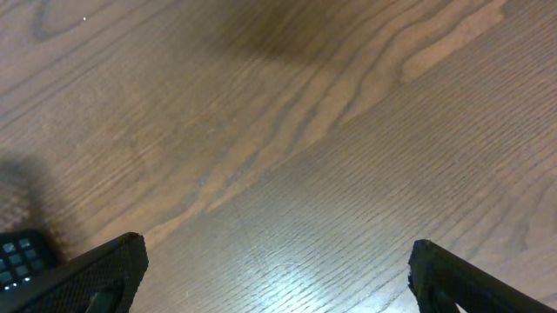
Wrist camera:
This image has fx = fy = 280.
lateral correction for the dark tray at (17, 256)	left
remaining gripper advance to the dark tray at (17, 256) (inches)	4.9
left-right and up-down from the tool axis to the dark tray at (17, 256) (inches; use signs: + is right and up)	(-9.5, -4.9)
